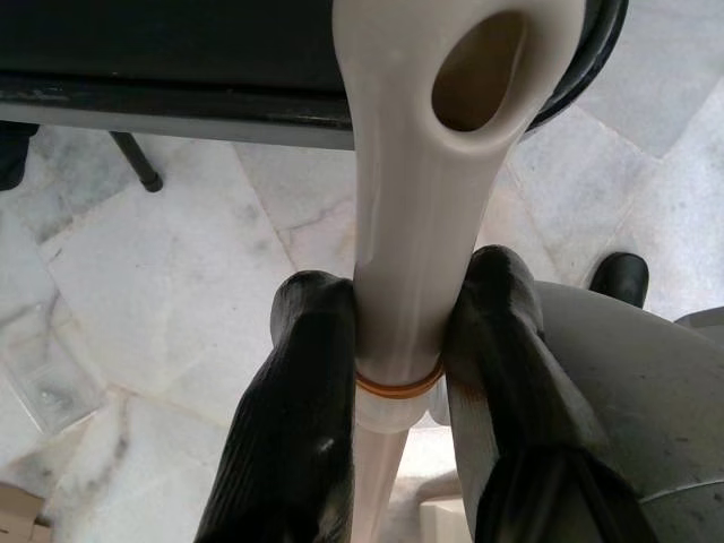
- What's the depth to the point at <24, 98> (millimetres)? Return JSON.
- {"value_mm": 187}
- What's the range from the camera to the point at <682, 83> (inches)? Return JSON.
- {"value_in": 22.6}
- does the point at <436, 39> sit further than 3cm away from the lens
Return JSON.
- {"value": true}
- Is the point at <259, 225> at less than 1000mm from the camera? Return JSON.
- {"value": true}
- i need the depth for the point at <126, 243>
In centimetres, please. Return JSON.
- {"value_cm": 63.8}
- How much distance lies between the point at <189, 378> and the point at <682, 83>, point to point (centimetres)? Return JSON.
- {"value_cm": 76.4}
